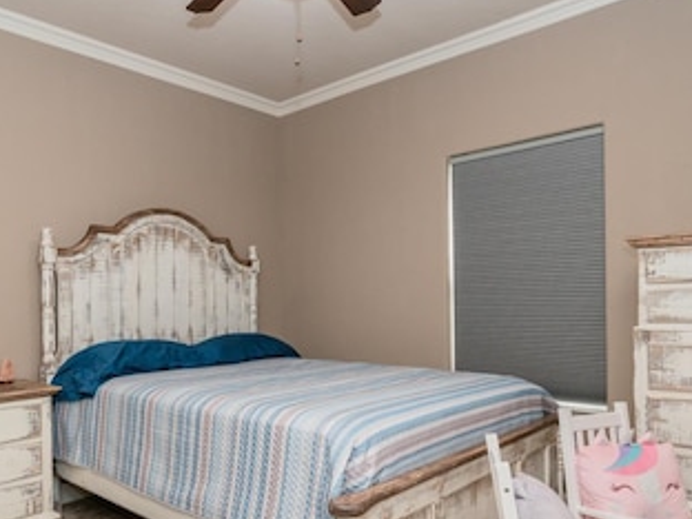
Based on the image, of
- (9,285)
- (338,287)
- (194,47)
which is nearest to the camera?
(9,285)

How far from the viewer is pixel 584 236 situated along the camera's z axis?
3.52 m

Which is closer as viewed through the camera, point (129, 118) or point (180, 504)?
point (180, 504)

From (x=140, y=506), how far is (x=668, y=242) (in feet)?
8.31

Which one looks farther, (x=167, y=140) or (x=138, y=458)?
(x=167, y=140)

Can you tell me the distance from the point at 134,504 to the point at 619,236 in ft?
9.20

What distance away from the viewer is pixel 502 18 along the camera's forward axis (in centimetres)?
370

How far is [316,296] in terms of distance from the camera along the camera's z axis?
15.4ft

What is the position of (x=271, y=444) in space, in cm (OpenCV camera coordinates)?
(-27, 65, 203)

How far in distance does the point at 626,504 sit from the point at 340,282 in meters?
2.66

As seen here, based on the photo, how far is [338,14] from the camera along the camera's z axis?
3521 mm

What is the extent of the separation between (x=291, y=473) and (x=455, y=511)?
659mm

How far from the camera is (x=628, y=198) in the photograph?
3.36 m

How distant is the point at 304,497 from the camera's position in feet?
6.20

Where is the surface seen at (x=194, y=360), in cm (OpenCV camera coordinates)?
(-93, 62, 352)

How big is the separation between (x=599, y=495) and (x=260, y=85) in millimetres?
3516

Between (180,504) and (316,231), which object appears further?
(316,231)

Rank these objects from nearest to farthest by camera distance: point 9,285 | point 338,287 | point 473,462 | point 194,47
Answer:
1. point 473,462
2. point 9,285
3. point 194,47
4. point 338,287

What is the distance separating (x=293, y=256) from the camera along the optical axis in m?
4.86

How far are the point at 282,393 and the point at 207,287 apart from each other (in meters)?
1.88

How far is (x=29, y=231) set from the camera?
330 centimetres

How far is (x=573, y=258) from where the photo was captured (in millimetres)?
3554

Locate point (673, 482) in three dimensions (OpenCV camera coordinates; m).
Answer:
(1.20, 0.84, 2.34)
